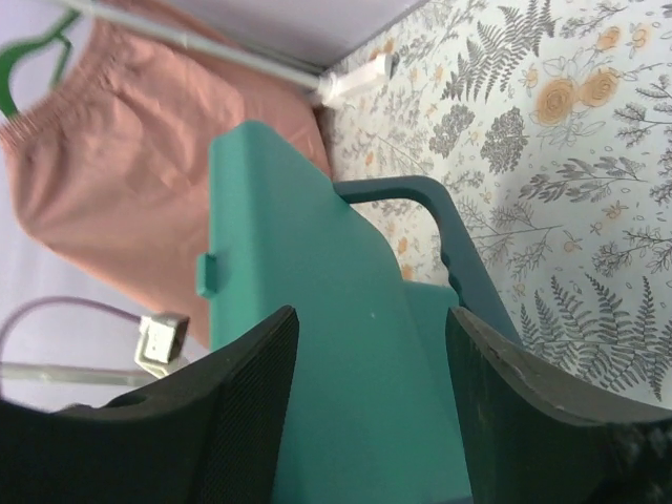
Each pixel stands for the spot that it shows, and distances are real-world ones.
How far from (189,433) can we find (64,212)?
0.624 m

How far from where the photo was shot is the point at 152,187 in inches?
25.97

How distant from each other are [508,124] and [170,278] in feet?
1.579

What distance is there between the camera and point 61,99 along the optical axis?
614mm

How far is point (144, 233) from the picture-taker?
0.642m

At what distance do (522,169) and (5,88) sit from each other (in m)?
0.686

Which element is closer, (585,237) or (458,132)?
(585,237)

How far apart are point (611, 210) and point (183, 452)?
13.11 inches

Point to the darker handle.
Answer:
(440,209)

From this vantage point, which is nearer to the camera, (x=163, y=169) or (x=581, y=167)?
(x=581, y=167)

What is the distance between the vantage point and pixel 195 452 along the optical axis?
0.221ft

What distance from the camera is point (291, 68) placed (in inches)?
31.13

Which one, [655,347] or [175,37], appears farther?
[175,37]

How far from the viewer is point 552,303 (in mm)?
342

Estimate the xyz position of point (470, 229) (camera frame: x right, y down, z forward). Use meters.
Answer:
(0.134, -0.022, 0.440)

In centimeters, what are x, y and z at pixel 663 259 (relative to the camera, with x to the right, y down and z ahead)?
(20.9, 0.5, 27.1)

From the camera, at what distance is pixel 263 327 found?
0.121m

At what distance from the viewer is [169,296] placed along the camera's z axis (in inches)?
25.20
